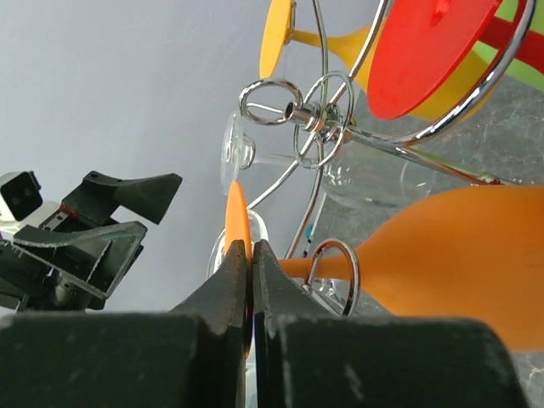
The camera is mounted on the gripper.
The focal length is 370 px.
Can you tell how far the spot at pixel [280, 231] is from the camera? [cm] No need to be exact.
About 88 cm
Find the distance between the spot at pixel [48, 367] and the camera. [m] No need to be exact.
About 0.03 m
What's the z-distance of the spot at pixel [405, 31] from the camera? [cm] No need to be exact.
About 13 cm
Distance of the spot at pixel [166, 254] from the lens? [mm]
About 799 mm
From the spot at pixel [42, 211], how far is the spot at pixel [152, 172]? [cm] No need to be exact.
About 37 cm
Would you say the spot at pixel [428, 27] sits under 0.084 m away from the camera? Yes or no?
No
